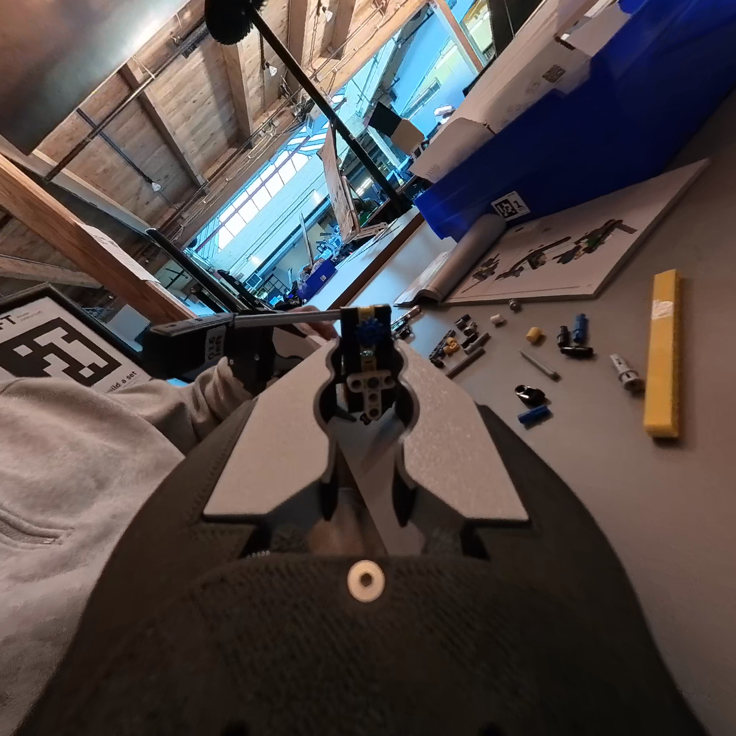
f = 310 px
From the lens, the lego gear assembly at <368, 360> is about 5.7 inches away.
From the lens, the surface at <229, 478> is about 2.8 inches away.
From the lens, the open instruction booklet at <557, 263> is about 9.9 inches away.
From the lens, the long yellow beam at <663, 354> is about 5.3 inches away.
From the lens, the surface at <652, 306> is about 6.1 inches away.
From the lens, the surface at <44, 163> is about 112.2 inches away.
